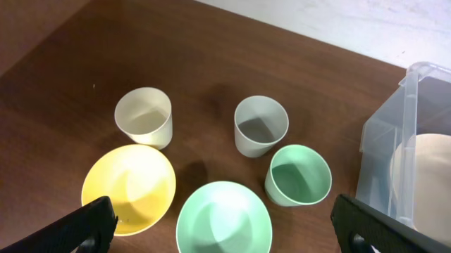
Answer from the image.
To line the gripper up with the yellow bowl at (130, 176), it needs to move 146 millimeters to the left.
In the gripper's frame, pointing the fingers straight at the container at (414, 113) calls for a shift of 219 millimeters to the right and 29 millimeters down.
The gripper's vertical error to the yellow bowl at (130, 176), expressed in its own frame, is 152 millimeters down.
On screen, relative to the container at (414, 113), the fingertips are lower.
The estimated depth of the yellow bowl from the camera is 352 millimeters.
